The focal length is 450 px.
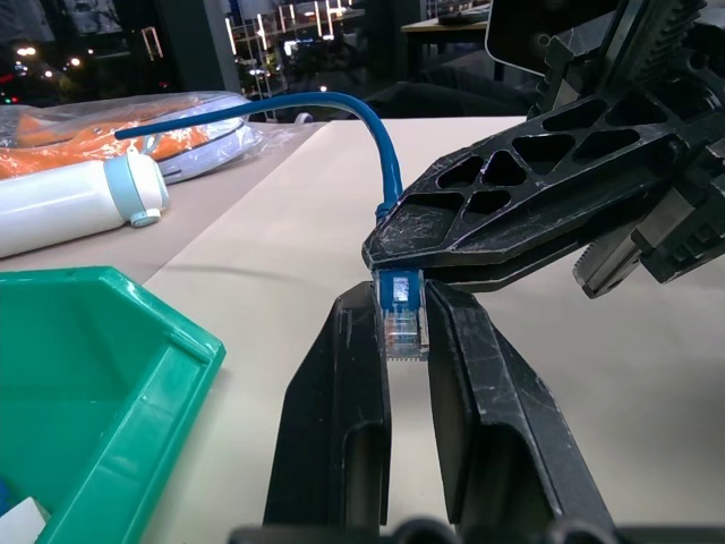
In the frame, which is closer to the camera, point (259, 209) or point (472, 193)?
point (472, 193)

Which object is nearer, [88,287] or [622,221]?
[622,221]

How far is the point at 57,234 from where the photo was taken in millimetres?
350

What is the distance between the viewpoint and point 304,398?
0.07 meters

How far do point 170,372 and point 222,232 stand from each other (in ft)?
0.66

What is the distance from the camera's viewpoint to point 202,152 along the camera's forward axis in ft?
1.51

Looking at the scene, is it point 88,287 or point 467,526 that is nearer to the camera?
point 467,526

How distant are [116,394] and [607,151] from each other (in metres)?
0.22

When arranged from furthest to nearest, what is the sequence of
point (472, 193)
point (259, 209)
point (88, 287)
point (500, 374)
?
point (259, 209) → point (88, 287) → point (472, 193) → point (500, 374)

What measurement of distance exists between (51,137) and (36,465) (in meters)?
0.36

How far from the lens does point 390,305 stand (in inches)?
3.65

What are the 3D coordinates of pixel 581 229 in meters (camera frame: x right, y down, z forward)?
(0.053, -0.011, 0.108)

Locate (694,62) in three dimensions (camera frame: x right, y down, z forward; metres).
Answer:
(0.083, -0.053, 0.110)

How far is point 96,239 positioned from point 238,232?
0.406ft

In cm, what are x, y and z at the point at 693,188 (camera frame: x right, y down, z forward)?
(7.6, -1.9, 10.0)

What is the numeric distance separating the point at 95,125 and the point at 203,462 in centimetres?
39.7

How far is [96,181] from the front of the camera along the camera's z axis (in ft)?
1.17

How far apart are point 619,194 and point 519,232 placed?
2.7cm

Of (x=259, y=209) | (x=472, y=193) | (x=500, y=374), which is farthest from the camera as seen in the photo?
(x=259, y=209)

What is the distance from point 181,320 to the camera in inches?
7.87

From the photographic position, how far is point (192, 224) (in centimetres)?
38.3

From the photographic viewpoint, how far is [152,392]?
0.17m

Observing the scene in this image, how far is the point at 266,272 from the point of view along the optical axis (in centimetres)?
30.3
